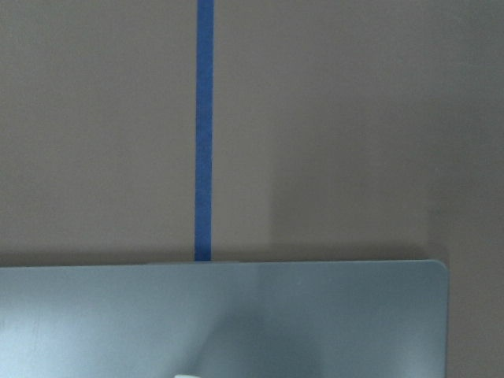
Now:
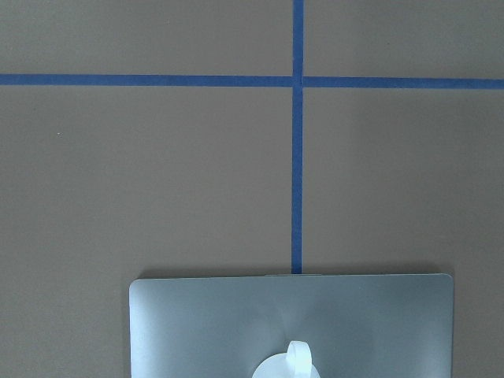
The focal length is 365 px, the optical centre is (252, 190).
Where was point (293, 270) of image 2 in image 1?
[197, 255]
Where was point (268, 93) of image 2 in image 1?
out of view
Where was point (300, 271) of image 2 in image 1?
[209, 256]
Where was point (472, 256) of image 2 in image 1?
[476, 233]
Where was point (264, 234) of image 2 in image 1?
[152, 197]
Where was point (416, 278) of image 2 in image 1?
[390, 266]
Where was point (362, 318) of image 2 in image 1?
[306, 331]
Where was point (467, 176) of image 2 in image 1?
[467, 111]
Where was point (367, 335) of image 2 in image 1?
[313, 358]
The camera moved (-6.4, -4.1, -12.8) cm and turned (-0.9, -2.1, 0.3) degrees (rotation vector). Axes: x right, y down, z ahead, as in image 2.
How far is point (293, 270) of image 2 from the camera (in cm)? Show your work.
Same point in image 1: (197, 255)
Lens distortion: small
With the camera's turn undone = (197, 255) rotated by (0.9, 2.1, -0.3) degrees = (211, 249)
Disparity in x = 211 - 293 = -82 px
Pixels from centre = 211 - 252 = -41 px
Depth = (focal length × move right - pixels from centre × move ahead) / disparity = (365 × (-6.4) - (-41) × (-12.8)) / (-82) = (-2336 - 524.8) / (-82) = -2860.8 / (-82) = 34.9 cm
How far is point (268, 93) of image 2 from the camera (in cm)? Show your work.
Same point in image 1: out of view, so can't triangulate
Estimated depth ≈ 34.2 cm
